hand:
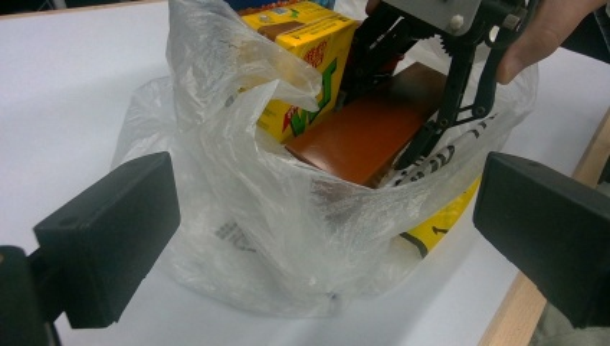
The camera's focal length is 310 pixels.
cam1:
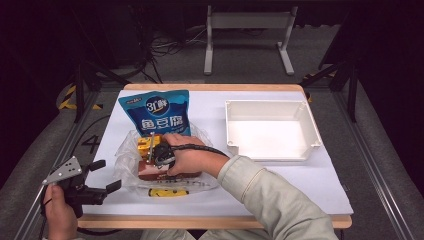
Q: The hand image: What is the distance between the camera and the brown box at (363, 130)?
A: ~20.3 cm
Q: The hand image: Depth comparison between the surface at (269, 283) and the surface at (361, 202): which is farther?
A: the surface at (269, 283)
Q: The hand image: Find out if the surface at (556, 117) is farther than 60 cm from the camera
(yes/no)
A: no
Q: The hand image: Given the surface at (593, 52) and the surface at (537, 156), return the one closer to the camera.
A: the surface at (537, 156)
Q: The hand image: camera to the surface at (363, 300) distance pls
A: ~18.2 cm
